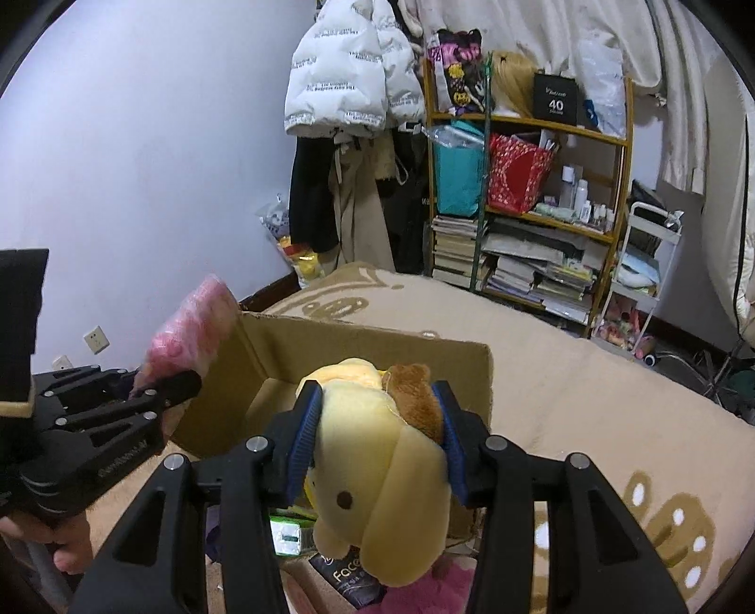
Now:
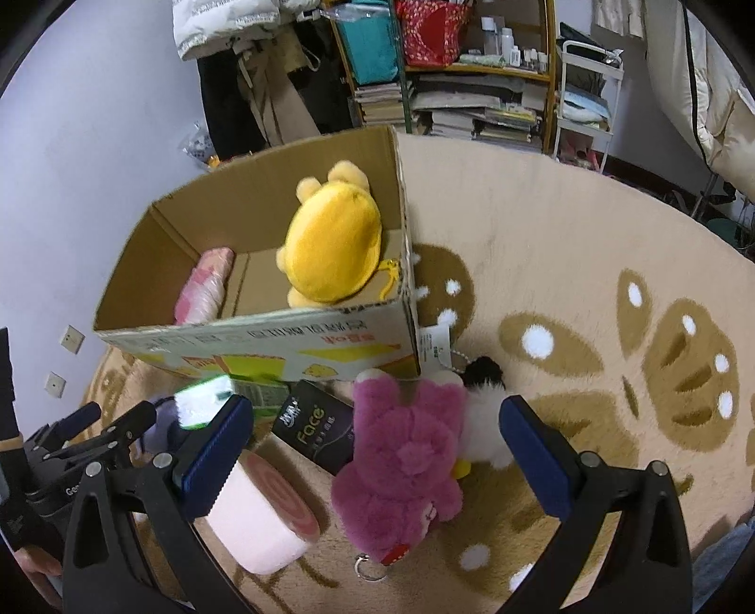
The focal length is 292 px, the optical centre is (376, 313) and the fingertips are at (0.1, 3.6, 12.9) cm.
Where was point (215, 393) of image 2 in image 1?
[280, 536]
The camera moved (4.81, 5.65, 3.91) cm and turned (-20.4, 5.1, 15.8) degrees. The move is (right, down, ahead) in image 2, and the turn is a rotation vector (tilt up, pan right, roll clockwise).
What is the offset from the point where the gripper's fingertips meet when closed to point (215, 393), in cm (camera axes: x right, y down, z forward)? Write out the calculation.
Match in image 1: (280, 536)
Lens distortion: too large to triangulate
Depth by eye ≈ 14.5 cm
Right of the camera ≈ -9.3 cm
Down from the camera ≈ 4.6 cm
From the fingertips = (right, down, depth) − fingertips = (-9.3, 4.6, 14.5) − (0.1, 3.6, 12.9) = (-9.4, 1.0, 1.6) cm
Is that point where the fingertips would close? no
